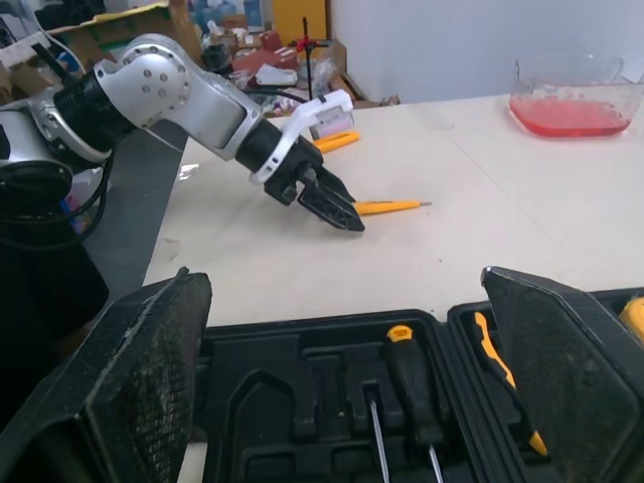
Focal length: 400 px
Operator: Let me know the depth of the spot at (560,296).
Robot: 7.1 cm
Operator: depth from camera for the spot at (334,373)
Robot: 26.0 cm
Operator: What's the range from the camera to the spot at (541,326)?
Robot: 7.5 cm
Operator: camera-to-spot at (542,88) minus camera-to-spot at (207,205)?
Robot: 12.7 cm
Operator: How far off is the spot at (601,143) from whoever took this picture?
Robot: 54.0 cm
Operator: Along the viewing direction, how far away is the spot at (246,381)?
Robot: 25.3 cm
